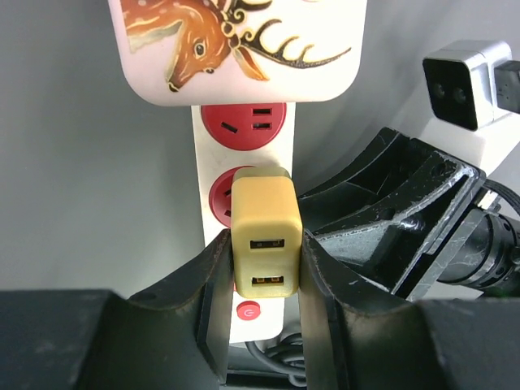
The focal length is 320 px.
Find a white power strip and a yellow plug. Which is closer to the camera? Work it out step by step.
White power strip: pixel (257, 318), depth ≈ 18.3 cm
Yellow plug: pixel (266, 221), depth ≈ 11.8 cm
Compare the depths: 11.8 < 18.3
Answer: yellow plug
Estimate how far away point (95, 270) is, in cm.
20.2
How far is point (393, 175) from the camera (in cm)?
20.6
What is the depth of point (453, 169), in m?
0.153
